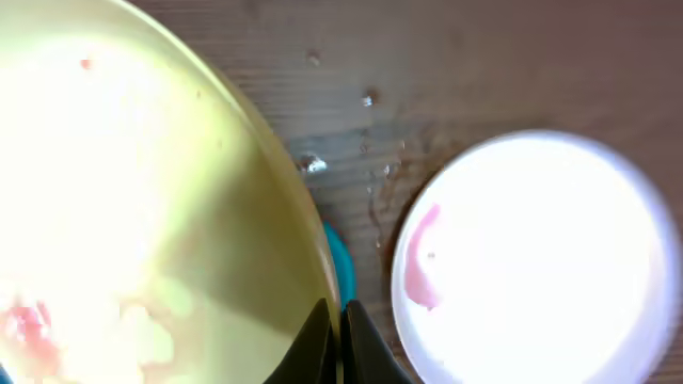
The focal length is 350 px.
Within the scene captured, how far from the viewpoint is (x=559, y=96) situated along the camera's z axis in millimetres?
231

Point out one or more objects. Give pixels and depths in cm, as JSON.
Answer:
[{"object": "tray", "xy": [535, 256], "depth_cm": 22.1}]

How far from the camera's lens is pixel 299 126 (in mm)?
223

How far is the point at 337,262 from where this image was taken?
0.703ft

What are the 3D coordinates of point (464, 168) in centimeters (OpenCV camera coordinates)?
(7.7, -1.4, 21.1)

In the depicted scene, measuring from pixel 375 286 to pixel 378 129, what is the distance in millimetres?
102

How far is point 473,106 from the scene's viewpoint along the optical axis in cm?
22.8

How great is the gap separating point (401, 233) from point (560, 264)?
0.109 meters

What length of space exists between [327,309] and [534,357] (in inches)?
8.06

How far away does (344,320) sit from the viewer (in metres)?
0.084

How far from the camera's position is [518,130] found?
9.04 inches

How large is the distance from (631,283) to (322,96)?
0.771 ft

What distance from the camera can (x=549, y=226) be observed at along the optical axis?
0.220 meters

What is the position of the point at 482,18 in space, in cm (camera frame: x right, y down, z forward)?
(9.6, -11.4, 22.8)

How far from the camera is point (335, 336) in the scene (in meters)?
0.081
